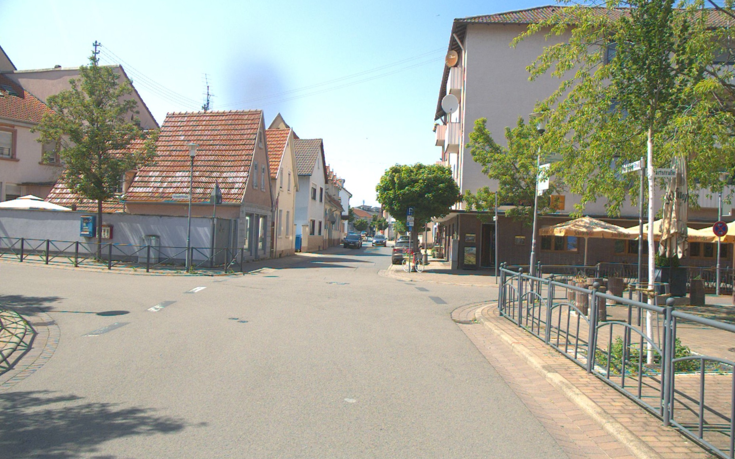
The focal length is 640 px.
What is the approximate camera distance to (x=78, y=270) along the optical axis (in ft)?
77.4

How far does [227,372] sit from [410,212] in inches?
911

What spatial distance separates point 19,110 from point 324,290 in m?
32.3

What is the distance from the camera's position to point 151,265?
86.1ft

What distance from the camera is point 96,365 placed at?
799 cm

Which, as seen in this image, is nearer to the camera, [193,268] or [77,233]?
[193,268]

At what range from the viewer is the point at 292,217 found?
4351 centimetres

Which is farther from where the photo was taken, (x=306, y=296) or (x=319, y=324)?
(x=306, y=296)

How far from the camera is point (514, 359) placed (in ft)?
28.6

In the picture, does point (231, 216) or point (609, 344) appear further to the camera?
point (231, 216)

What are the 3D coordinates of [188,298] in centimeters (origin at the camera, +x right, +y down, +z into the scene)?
(-425, 158, 1526)

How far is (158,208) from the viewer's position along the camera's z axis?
1261 inches

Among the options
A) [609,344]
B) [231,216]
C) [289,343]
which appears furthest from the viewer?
[231,216]

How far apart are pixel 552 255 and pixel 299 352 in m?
26.0

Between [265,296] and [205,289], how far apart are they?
2286 millimetres

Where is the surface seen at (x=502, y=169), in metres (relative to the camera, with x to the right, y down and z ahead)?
(6.16, -2.63, 29.15)

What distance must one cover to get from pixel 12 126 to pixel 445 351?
1494 inches

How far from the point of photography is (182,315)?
12.8 m

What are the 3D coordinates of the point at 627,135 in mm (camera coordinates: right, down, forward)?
(5922, -2029, 14465)

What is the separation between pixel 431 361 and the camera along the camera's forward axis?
8.16m

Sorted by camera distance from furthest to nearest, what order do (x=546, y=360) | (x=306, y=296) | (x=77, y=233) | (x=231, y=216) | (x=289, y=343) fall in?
(x=231, y=216), (x=77, y=233), (x=306, y=296), (x=289, y=343), (x=546, y=360)

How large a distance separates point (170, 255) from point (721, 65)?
21.0 metres

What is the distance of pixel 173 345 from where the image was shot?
9.46 meters
